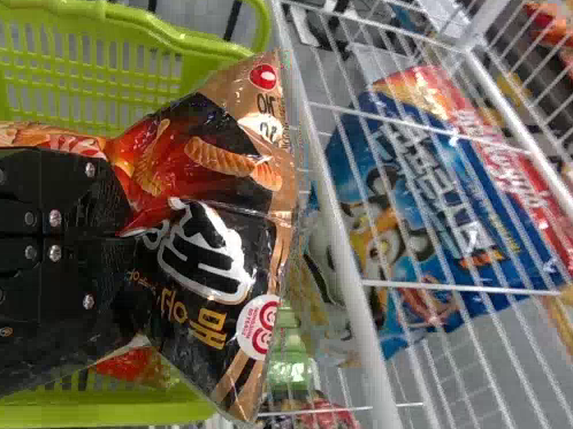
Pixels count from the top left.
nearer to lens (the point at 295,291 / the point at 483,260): point at 483,260
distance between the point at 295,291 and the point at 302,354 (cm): 26.6
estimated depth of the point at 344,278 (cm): 25.2
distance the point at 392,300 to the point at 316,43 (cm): 229.9
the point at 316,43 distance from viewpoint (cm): 249.8
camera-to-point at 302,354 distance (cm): 76.7
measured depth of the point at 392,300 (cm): 43.7
